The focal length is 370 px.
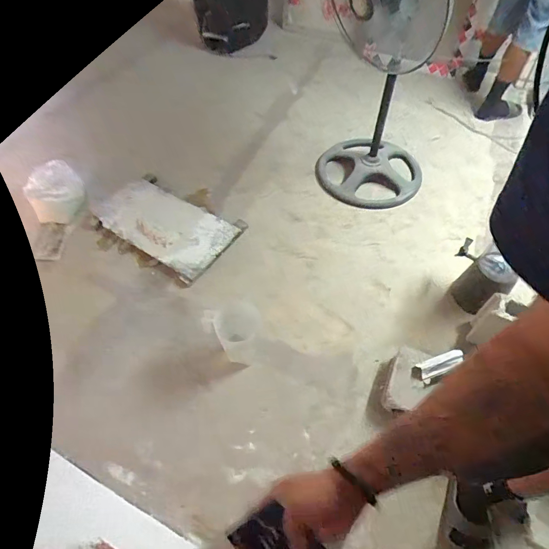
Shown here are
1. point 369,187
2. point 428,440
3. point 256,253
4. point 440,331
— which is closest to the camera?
point 428,440

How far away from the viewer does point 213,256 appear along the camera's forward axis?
139.1 cm

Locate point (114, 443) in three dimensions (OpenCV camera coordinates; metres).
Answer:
(-0.460, 0.486, 1.054)

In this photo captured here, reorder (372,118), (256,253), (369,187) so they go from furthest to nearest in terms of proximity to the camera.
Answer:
(372,118), (369,187), (256,253)

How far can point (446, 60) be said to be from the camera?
6.875 feet

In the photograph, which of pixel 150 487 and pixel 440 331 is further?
pixel 440 331

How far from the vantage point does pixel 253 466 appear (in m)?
1.033

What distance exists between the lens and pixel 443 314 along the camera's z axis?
1.283 meters

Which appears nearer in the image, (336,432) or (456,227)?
(336,432)

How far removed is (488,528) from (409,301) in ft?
2.222

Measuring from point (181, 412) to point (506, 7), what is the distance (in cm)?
227.1

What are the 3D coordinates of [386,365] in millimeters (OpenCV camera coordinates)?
(362, 294, 1188)

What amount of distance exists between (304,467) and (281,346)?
1.189 ft

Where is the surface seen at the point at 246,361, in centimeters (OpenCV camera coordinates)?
(-9.0, 28.0, 118.0)

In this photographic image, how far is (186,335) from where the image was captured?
1.205 m

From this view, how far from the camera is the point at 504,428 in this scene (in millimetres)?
338

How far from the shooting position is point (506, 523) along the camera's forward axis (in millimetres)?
895

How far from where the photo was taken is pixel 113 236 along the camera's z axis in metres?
1.441

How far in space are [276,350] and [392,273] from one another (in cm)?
53.9

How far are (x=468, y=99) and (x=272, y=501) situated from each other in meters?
2.252

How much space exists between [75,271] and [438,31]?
5.089ft

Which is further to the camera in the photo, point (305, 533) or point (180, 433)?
point (180, 433)

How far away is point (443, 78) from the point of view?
2.156 m
